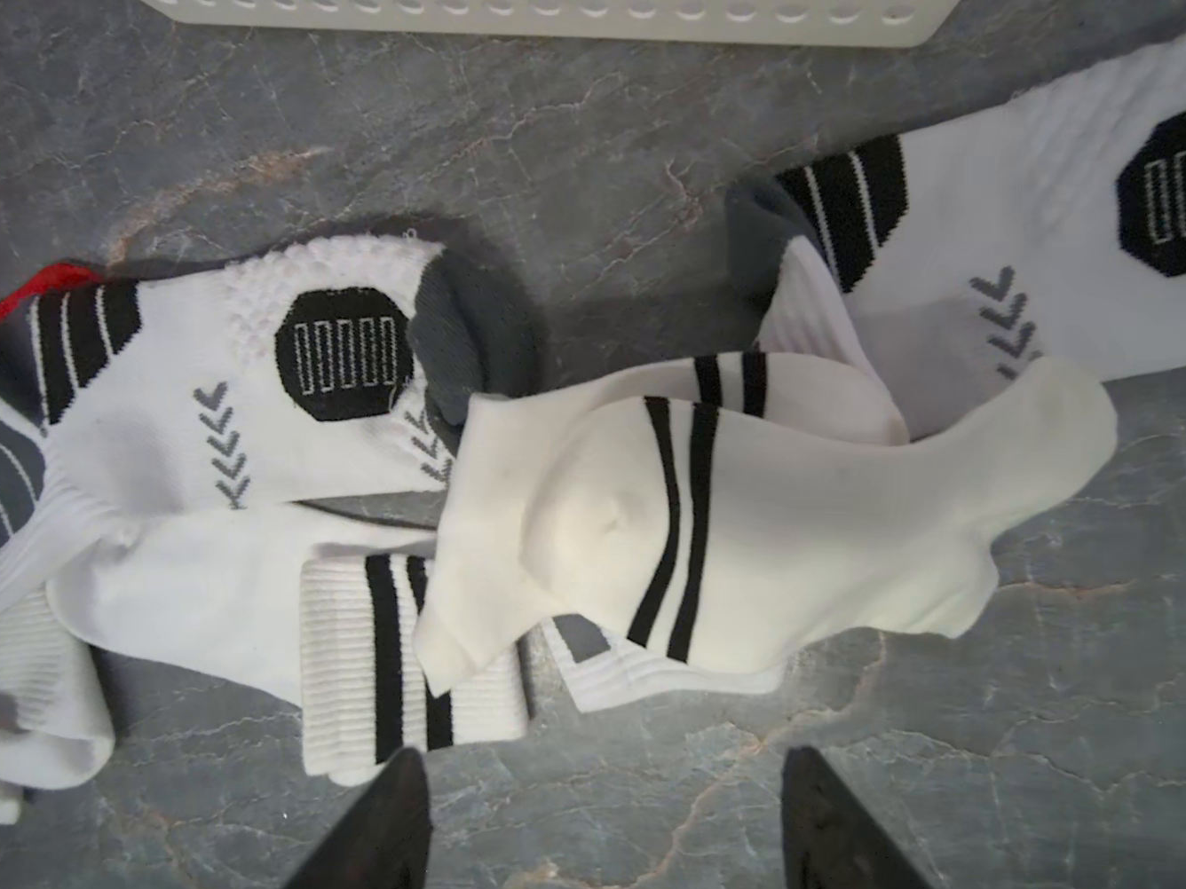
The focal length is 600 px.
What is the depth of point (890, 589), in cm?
16.6
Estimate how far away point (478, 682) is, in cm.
22.3
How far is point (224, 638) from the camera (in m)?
0.244
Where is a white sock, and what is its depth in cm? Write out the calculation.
Pixel: (802, 537)
Endpoints: (514, 552), (1064, 499)
Size in the image = √((1064 - 514)² + (552 - 499)²) = 553 px
Real size ≈ 15.5 cm
Distance from the camera = focal length × real size / size in the image = 600 × 15.5 / 553 = 16.8 cm
